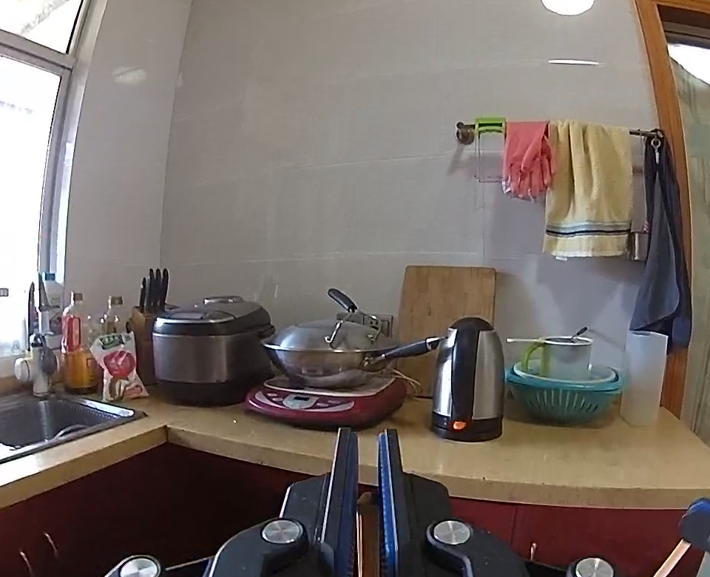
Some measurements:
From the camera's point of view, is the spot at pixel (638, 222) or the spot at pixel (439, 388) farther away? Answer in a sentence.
The spot at pixel (638, 222) is further away.
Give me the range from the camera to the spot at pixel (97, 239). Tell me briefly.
Looks like 53.8 inches.
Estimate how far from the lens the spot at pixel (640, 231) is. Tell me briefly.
39.7 inches, roughly.
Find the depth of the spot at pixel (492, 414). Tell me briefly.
Around 33.1 inches.
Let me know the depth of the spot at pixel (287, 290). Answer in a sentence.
It's 56.8 inches away.
